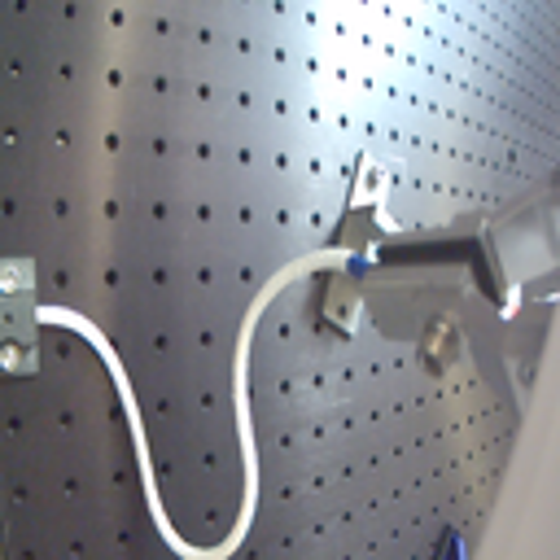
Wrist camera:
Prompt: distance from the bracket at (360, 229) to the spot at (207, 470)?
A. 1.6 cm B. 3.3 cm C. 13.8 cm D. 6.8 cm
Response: C

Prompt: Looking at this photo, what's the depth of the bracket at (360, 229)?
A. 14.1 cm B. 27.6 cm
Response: B

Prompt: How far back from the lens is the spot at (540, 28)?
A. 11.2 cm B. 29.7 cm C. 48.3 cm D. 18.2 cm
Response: C

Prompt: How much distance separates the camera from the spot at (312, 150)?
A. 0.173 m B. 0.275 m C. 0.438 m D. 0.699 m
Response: B

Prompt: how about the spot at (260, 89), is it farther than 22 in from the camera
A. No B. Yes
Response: A

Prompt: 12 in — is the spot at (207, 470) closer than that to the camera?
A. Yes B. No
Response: A

